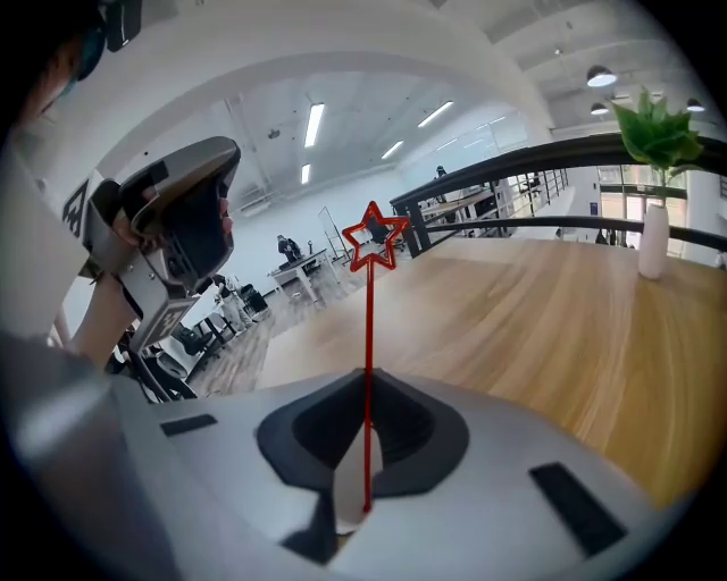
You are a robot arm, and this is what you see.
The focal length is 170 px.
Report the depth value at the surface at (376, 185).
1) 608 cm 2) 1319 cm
1) 608 cm

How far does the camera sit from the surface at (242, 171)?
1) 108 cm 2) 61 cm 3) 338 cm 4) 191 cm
3) 338 cm

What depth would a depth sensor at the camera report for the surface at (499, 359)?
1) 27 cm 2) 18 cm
2) 18 cm

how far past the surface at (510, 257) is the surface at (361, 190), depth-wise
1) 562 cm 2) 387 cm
1) 562 cm

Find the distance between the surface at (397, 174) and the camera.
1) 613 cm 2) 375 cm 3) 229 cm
1) 613 cm

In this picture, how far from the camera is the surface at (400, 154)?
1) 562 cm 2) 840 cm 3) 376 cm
1) 562 cm

